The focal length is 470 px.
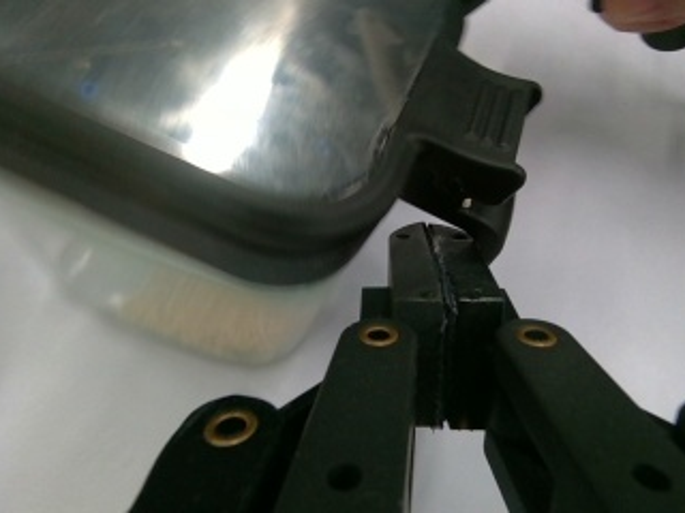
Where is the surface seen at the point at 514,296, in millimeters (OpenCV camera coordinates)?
(65, 15, 170)

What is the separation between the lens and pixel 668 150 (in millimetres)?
227

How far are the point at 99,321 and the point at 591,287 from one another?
0.174 meters

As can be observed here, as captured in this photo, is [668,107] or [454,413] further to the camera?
[668,107]

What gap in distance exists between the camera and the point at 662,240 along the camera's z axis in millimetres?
201

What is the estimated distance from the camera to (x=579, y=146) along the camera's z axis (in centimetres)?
21.2

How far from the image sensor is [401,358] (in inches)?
2.72

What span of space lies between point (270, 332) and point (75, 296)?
5.4 centimetres

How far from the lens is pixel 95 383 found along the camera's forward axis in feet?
0.413

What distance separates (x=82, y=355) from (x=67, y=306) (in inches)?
0.57

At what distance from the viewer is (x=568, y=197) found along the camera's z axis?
19.7 centimetres

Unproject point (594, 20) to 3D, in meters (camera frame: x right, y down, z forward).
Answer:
(0.147, -0.139, 0.259)

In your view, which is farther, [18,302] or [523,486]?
[18,302]

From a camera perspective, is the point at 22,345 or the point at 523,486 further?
the point at 22,345

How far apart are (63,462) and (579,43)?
0.289 metres

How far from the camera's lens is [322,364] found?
0.142 m

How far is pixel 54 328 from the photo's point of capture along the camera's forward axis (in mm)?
129
